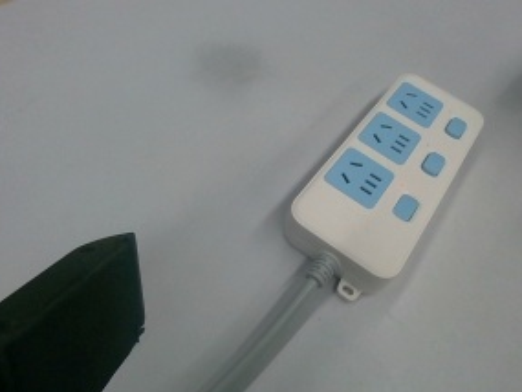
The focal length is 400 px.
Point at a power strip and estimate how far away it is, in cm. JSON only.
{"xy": [365, 206], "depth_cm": 23.2}
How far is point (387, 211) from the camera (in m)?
0.233
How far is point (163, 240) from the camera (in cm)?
23.4
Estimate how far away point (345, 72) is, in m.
0.334
